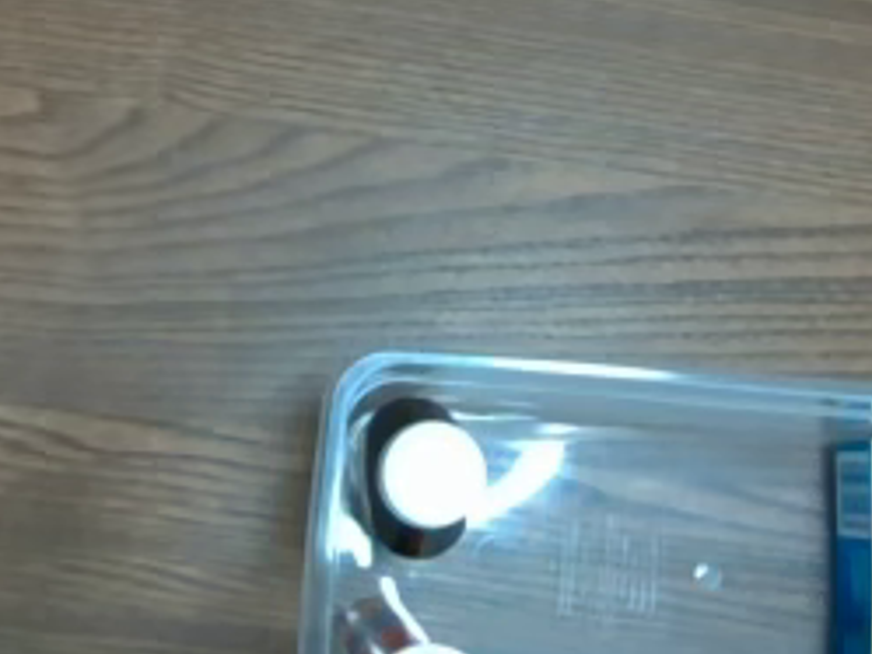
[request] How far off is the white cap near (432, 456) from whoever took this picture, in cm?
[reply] Estimated at 32.1 cm.
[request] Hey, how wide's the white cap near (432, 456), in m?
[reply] About 0.030 m.
